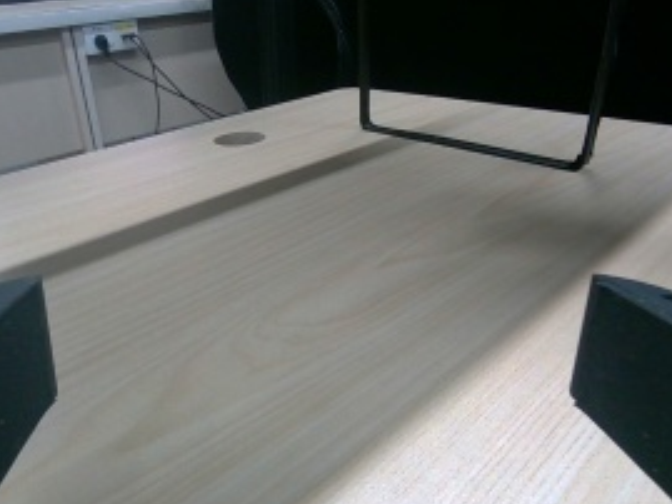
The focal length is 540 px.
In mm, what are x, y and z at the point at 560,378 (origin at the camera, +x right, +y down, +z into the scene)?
(78, 44, 200)

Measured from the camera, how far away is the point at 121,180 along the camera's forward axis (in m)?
0.384

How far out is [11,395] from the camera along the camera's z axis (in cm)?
7.4

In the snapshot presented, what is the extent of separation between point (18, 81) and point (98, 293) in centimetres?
153.1

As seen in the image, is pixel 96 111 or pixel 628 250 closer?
pixel 628 250

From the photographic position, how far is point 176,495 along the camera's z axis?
0.148 meters

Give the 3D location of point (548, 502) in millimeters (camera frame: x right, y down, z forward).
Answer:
(56, 67, 152)

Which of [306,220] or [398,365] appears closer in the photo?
[398,365]

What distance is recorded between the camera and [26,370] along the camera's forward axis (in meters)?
0.078

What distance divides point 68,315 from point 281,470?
12.9cm

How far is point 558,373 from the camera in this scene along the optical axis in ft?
0.666

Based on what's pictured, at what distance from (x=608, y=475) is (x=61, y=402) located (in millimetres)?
172

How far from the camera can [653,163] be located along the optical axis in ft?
1.402

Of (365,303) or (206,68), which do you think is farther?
(206,68)

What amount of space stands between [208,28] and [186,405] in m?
1.926

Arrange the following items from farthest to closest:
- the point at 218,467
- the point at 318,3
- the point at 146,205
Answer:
1. the point at 318,3
2. the point at 146,205
3. the point at 218,467

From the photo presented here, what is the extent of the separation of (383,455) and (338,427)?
17 mm

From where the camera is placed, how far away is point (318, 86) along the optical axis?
1617 millimetres

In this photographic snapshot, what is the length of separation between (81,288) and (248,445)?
0.134 m

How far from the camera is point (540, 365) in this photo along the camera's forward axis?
0.207m

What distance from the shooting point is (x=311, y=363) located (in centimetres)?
20.3

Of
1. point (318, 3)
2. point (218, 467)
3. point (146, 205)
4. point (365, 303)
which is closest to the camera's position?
point (218, 467)

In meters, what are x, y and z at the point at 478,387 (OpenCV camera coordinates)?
(0.048, 0.047, 0.194)
